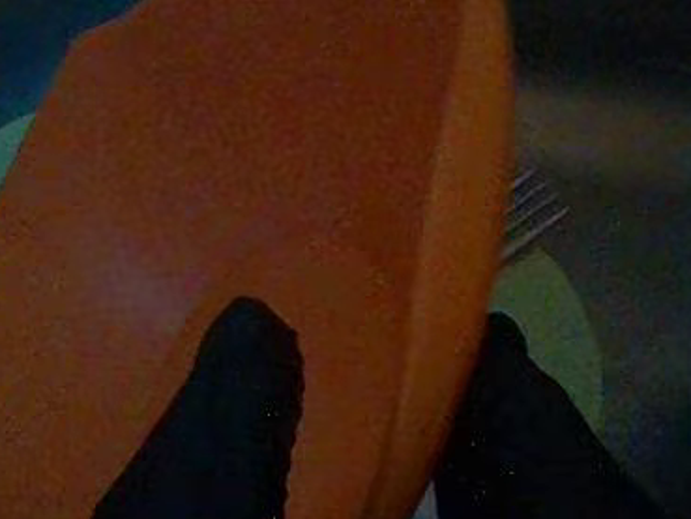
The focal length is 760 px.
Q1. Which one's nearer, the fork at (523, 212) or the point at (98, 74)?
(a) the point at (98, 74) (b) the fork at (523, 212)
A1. a

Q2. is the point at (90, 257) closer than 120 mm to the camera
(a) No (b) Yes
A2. a

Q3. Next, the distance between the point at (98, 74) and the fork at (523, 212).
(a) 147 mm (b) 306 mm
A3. a

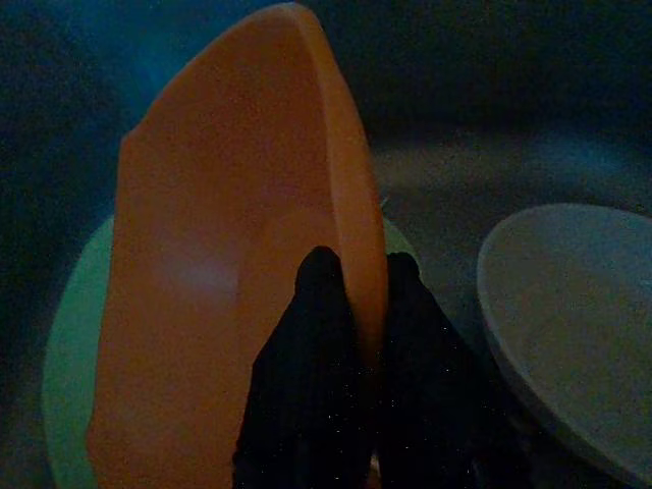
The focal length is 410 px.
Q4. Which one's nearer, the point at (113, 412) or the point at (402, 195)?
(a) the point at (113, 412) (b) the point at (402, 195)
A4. a

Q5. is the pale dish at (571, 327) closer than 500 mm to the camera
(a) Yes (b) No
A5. a

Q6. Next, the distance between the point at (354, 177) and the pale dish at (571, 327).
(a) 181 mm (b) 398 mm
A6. a

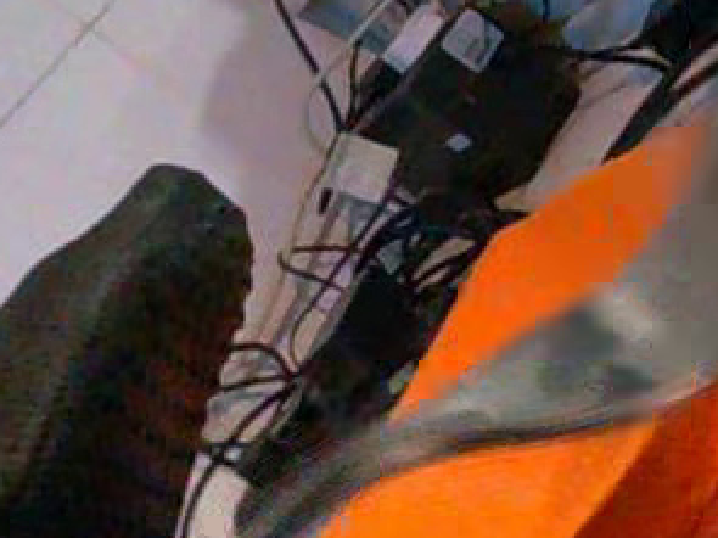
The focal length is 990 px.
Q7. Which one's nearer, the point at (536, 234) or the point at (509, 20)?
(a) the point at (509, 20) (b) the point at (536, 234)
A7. b

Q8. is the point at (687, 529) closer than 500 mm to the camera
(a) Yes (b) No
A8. a

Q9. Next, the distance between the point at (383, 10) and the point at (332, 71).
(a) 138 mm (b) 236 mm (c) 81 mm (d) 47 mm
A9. c

